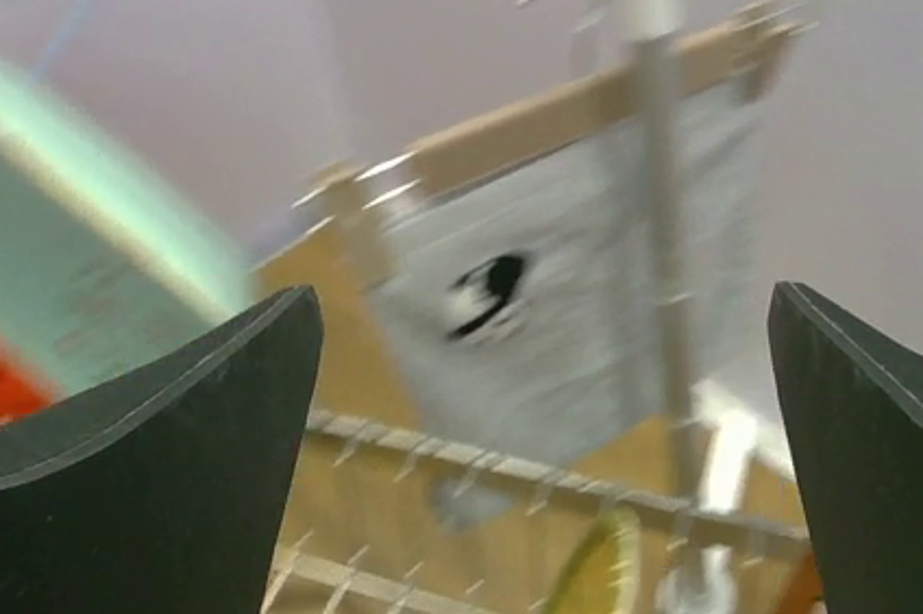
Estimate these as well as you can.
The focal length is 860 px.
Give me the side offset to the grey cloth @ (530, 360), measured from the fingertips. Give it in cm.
left by 1.9 cm
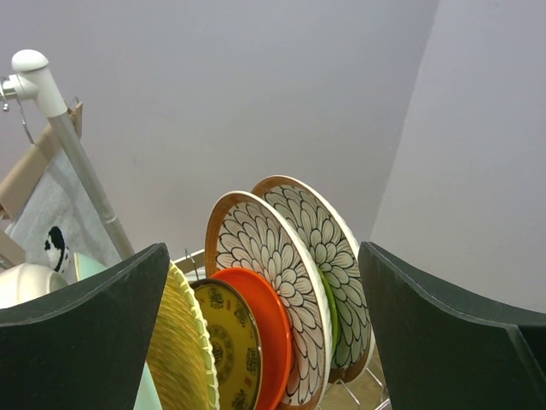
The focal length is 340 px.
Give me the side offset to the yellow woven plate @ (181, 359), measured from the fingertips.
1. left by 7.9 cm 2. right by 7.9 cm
1.
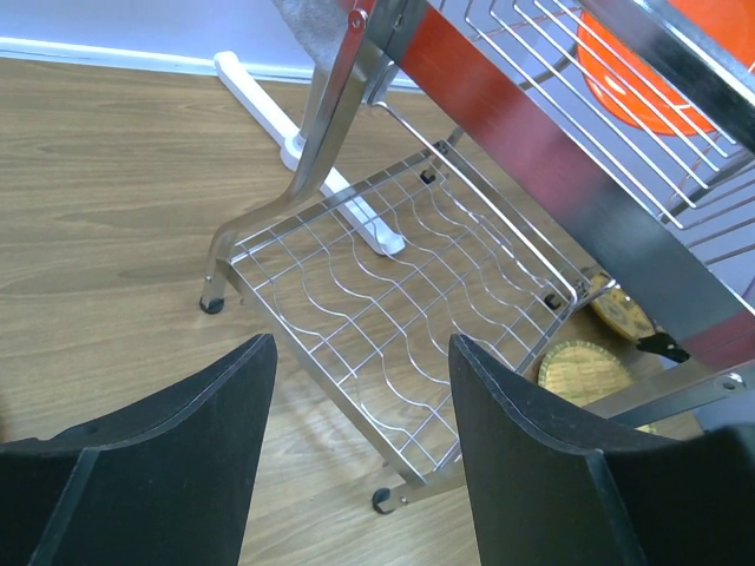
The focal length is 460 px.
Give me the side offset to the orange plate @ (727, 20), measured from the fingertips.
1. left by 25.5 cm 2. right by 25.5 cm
2.
